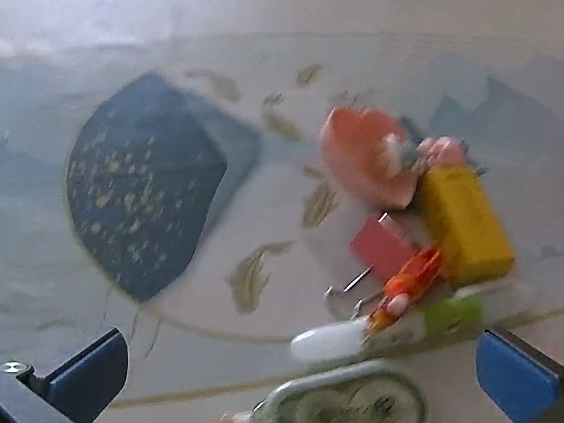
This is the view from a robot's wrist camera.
- distance from camera to the oval tape dispenser? [millimeters]
- approximately 233 millimetres
- depth of the pink heart dish
[millimeters]
- approximately 321 millimetres
- Give the pixel coordinates of a yellow block.
- (466, 220)
